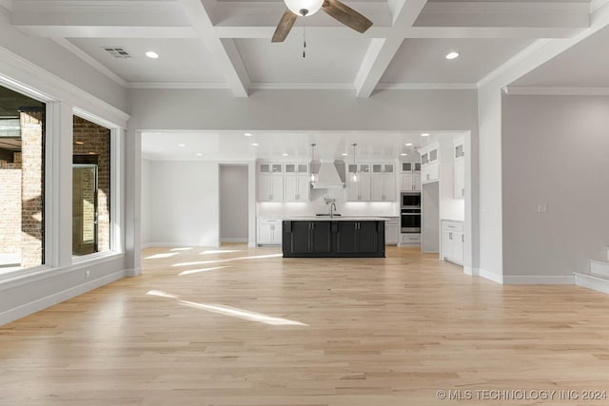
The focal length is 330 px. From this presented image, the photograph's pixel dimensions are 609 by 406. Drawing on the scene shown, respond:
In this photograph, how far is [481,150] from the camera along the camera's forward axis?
17.6 feet

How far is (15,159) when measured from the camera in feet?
11.6

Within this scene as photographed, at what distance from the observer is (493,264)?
507 cm

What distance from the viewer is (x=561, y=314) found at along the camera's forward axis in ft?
11.2

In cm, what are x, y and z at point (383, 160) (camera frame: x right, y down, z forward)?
(253, -138, 1054)

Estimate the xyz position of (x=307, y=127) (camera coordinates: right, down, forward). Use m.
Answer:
(0.06, -1.24, 5.40)

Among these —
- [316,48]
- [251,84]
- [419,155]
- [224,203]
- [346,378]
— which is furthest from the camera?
[224,203]

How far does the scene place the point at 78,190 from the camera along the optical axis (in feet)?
14.9

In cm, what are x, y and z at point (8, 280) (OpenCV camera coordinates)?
(-289, 76, 318)

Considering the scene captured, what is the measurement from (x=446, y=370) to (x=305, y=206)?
8.85m

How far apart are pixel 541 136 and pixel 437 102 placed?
1589 millimetres

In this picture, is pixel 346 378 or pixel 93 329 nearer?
pixel 346 378

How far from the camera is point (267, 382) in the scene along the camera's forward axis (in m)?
2.06

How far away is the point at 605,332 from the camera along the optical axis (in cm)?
291

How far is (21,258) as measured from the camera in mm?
3531

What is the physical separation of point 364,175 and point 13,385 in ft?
31.6

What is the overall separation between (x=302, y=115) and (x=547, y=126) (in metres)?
3.68

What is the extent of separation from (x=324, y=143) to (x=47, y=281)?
5904 mm

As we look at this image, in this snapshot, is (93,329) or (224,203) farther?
(224,203)

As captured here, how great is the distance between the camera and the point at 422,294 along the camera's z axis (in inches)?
169

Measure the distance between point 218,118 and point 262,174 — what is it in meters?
5.32

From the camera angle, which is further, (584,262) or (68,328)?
(584,262)

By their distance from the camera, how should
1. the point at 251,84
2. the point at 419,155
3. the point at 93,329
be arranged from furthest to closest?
the point at 419,155, the point at 251,84, the point at 93,329
